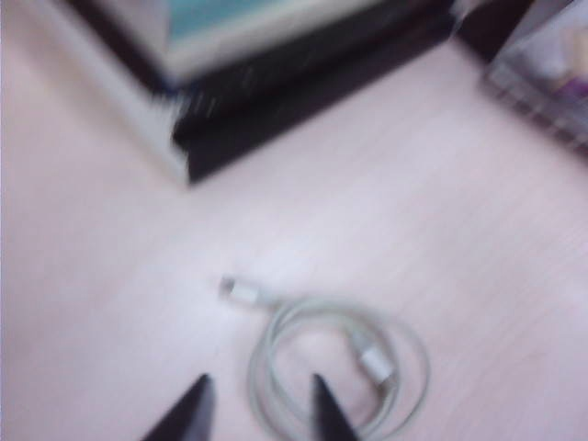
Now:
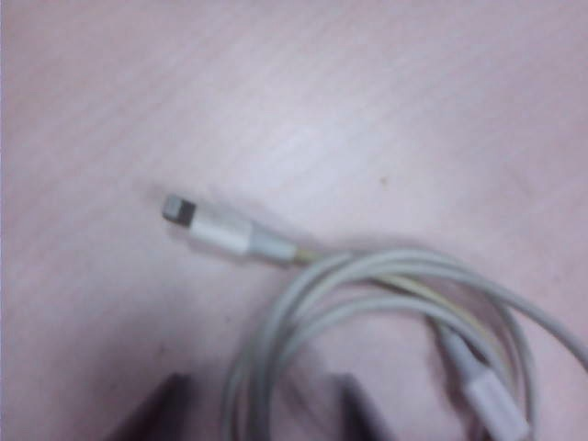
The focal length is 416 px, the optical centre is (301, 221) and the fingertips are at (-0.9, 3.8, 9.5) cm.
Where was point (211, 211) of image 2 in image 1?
[241, 282]
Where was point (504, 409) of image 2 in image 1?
[381, 359]
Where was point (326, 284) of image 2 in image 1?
[293, 310]
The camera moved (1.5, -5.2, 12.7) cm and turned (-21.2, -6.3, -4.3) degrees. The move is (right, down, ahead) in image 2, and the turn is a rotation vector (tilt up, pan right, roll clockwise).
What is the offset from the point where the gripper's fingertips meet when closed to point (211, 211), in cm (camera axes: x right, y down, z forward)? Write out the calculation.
Match in image 1: (241, 282)
Lens distortion: small
Corrected for the turn = (241, 282) rotated by (21.2, 6.3, 4.3) degrees = (288, 123)
Shift in y = 123 − 211 = -88 px
Pixels from centre = 123 − 221 = -98 px
Depth = (focal length × move down − pixels from centre × move ahead) ÷ shift = (416 × (-5.2) − (-98) × 12.7) ÷ (-88) = (-2163.2 − (-1244.6)) ÷ (-88) = -918.6 ÷ (-88) = 10.4 cm
Right of the camera = (x − centre x) × depth ÷ focal length = (211 − 301) × 10.4 ÷ 416 = -2.2 cm
Down from the camera = (y − centre y) × depth ÷ focal length = (211 − 221) × 10.4 ÷ 416 = -0.2 cm
Offset = (right, down, depth) − fingertips = (-2.2, -0.2, 10.4) − (-0.9, 3.8, 9.5) = (-1.3, -4.0, 0.9) cm
Between the fingers? no
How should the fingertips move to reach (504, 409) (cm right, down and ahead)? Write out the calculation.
Match in image 1: (381, 359)
Lens distortion: small
Corrected for the turn = (381, 359) rotated by (21.2, 6.3, 4.3) degrees = (420, 209)
Shift in y = 209 − 409 = -200 px
Pixels from centre = 209 − 221 = -12 px
Depth = (focal length × move down − pixels from centre × move ahead) ÷ shift = (416 × (-5.2) − (-12) × 12.7) ÷ (-200) = (-2163.2 − (-152.4)) ÷ (-200) = -2010.8 ÷ (-200) = 10.1 cm
Right of the camera = (x − centre x) × depth ÷ focal length = (504 − 301) × 10.1 ÷ 416 = 4.9 cm
Down from the camera = (y − centre y) × depth ÷ focal length = (409 − 221) × 10.1 ÷ 416 = 4.6 cm
Offset = (right, down, depth) − fingertips = (4.9, 4.6, 10.1) − (-0.9, 3.8, 9.5) = (5.8, 0.8, 0.6) cm
Between the fingers? no
